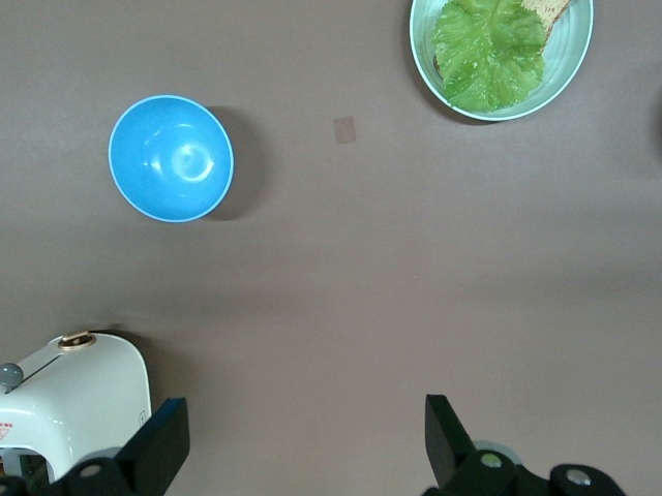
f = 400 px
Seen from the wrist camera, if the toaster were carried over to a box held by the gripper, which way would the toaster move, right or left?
right
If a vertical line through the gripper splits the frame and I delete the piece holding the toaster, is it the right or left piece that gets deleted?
left
